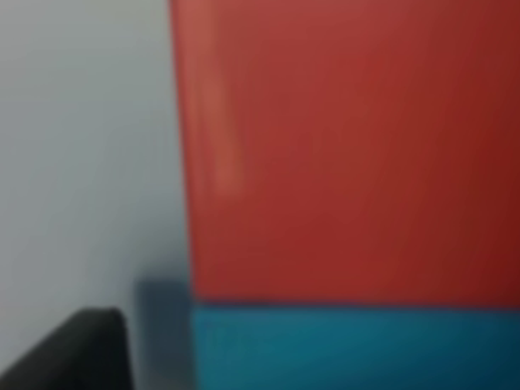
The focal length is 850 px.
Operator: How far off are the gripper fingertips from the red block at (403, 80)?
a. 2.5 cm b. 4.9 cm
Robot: b
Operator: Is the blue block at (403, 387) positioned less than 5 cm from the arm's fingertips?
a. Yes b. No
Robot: a
